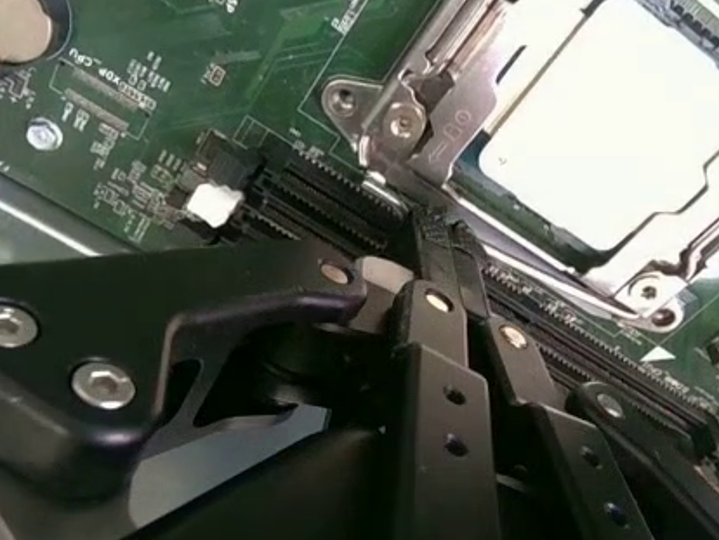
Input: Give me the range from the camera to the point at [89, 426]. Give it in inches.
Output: 2.6 in.
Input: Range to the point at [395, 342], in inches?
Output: 4.1 in.
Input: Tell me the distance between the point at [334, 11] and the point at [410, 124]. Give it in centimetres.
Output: 2.7 cm.
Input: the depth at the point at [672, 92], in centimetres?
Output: 13.1 cm.
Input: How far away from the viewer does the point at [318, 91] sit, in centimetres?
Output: 14.7 cm.
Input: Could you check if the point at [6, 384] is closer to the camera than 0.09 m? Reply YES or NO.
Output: YES.
